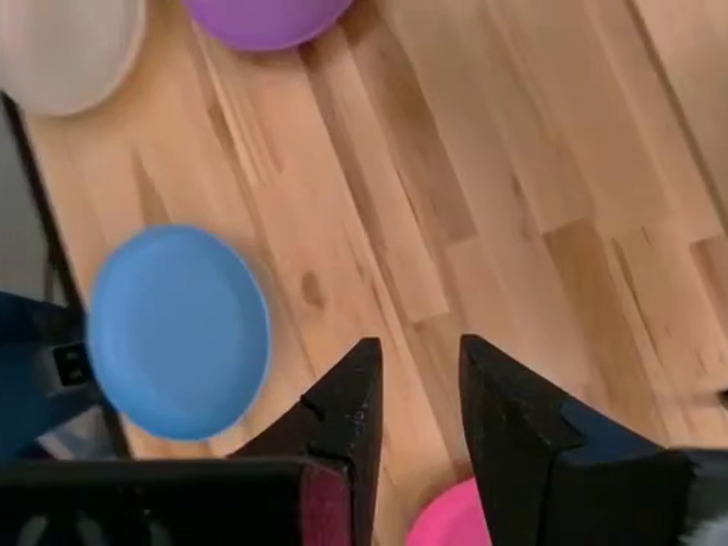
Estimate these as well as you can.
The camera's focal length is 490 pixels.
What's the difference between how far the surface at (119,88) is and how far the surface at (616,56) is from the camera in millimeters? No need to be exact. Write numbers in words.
One hundred forty-two millimetres
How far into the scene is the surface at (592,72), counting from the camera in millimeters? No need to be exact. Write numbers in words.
Three hundred sixty-five millimetres
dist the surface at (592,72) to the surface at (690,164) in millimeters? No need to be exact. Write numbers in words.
Ninety-nine millimetres
